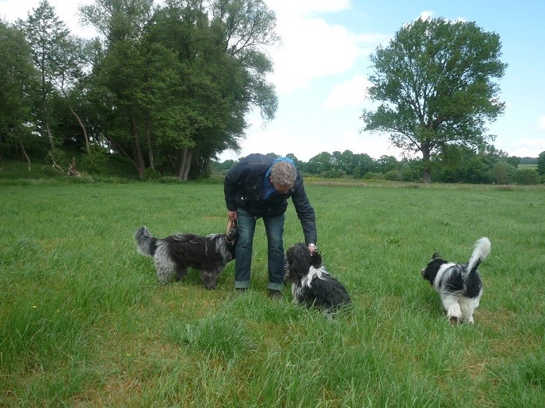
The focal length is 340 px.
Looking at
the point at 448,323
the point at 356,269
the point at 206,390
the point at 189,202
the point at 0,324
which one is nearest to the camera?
the point at 206,390

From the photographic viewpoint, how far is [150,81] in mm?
34695

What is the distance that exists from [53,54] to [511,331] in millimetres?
42204

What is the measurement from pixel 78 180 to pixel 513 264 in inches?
1267

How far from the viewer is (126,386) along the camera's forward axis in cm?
258

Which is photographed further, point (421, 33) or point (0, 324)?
point (421, 33)

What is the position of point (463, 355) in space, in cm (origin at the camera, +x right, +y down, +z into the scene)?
(180, 143, 310)

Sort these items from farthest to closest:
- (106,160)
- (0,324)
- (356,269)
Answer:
(106,160) > (356,269) > (0,324)

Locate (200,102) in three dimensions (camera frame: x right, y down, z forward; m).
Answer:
(-7.59, -10.84, 36.49)

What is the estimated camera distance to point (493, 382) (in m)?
2.78

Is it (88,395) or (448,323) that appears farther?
(448,323)

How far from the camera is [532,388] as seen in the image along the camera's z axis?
2583mm

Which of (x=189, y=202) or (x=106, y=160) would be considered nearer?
(x=189, y=202)

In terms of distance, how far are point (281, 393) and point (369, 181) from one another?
46709mm

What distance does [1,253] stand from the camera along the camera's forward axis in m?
5.62

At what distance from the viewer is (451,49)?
40903 mm

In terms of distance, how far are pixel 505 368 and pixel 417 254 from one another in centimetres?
420

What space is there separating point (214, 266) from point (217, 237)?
46 cm

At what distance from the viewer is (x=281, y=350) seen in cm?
301

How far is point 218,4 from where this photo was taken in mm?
38106

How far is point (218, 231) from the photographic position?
29.9ft

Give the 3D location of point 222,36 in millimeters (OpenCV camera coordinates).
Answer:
(-5550, -18658, 38020)

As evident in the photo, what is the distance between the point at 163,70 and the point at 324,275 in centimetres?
3587
